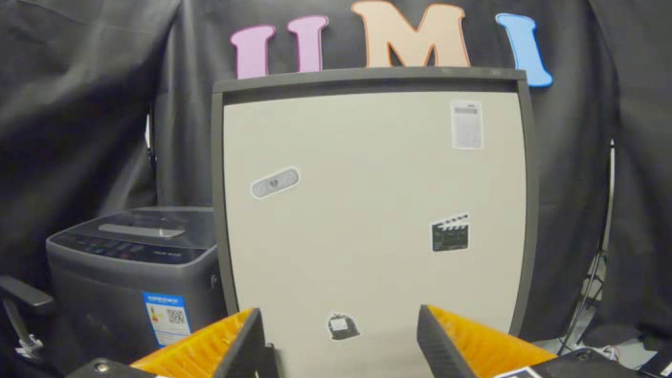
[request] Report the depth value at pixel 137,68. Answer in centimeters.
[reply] roughly 61.2 centimetres
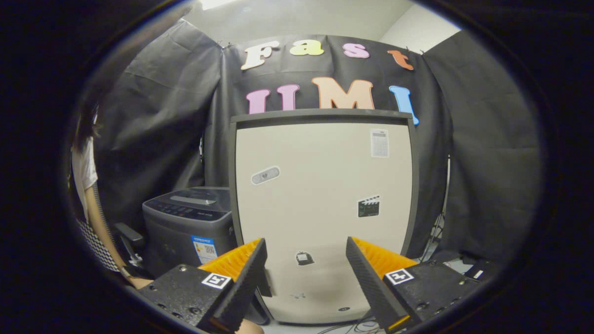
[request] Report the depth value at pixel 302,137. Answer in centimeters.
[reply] roughly 24.2 centimetres
